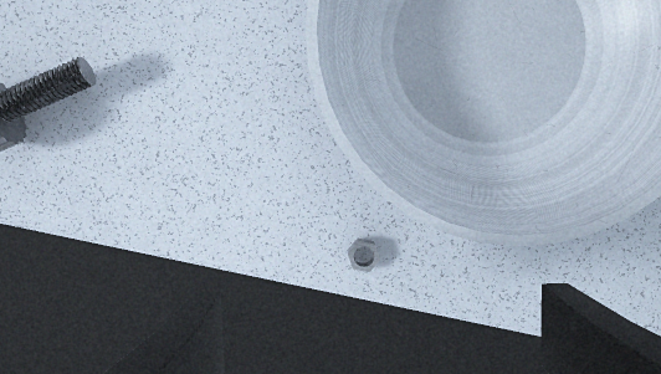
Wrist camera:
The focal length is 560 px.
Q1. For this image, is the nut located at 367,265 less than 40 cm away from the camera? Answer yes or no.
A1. Yes.

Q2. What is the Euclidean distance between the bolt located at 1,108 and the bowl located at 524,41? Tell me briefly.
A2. ~16.5 cm

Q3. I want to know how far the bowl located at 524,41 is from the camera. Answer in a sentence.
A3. That's 18.1 cm.

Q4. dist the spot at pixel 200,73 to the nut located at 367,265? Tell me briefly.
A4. 8.4 cm

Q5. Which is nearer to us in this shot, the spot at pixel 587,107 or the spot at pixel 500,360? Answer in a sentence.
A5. The spot at pixel 587,107 sits closer.

